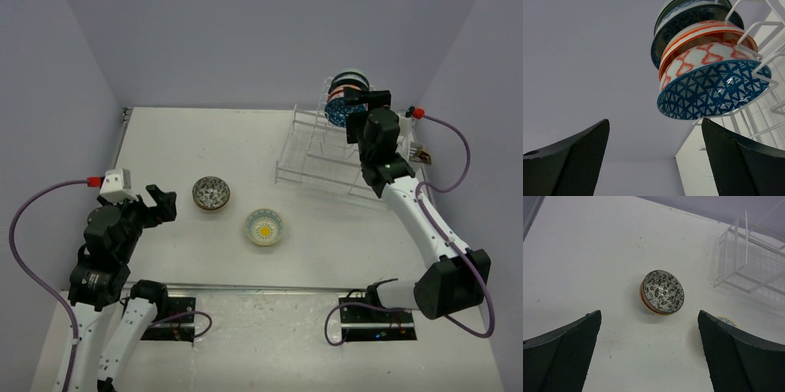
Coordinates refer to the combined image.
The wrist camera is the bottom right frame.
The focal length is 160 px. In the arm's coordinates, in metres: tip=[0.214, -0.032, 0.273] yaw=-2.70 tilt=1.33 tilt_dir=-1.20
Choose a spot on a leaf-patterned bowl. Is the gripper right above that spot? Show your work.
Leaf-patterned bowl: pixel (662, 292)
Going straight down, the gripper lands at: (620, 355)
Offset right in the picture ≈ 0.099 m
Offset up in the picture ≈ 0.168 m
Picture right, in the arm's axes = (cos(yaw), sin(yaw)) = (cos(-2.70), sin(-2.70)) = (-0.904, -0.427)
Picture up, in the arm's axes = (-sin(yaw), cos(yaw)) = (0.427, -0.904)
Move = offset right * picture right + offset up * picture up = 0.099 * (-0.904, -0.427) + 0.168 * (0.427, -0.904) = (-0.018, -0.194) m
Target = tip + move = (0.214, -0.032) + (-0.018, -0.194) = (0.196, -0.226) m
Length of the move = sqrt((-0.018)^2 + (-0.194)^2) = 0.195 m
Lined up (within 0.02 m)? 0.195 >= 0.02, so no
